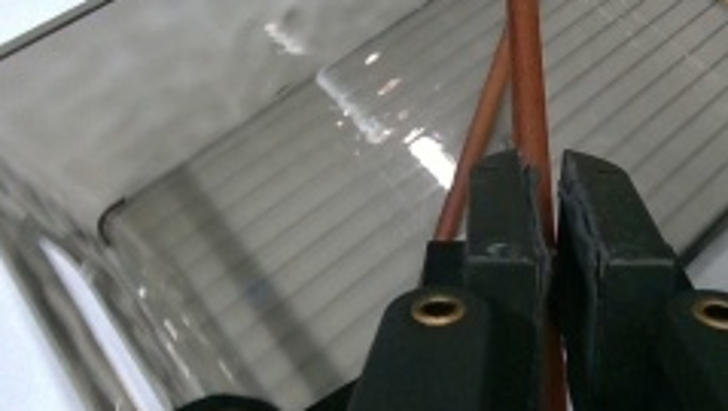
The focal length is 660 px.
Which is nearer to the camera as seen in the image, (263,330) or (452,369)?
(452,369)

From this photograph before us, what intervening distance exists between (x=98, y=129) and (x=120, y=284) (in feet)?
0.160

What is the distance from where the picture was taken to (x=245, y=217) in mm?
239

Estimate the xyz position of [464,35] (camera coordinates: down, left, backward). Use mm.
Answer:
(-68, -40, -257)

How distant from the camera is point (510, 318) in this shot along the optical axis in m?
0.072

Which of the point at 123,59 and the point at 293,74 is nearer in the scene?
the point at 123,59

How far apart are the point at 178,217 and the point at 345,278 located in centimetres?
6.5

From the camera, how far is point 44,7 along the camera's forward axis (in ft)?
0.996

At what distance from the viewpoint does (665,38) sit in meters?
0.241

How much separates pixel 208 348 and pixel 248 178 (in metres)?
0.060

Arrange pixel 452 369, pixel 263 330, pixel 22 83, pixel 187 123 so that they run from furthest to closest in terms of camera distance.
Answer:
pixel 187 123 → pixel 263 330 → pixel 22 83 → pixel 452 369

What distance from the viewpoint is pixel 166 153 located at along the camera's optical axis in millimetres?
246

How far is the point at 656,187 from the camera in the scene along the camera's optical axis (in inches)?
8.46

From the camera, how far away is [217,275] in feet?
0.758

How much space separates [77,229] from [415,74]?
0.125 metres

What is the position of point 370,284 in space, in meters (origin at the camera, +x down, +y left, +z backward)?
(0.025, -0.003, -0.219)

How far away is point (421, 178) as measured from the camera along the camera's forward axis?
23.3 cm

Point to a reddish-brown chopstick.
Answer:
[522, 19]
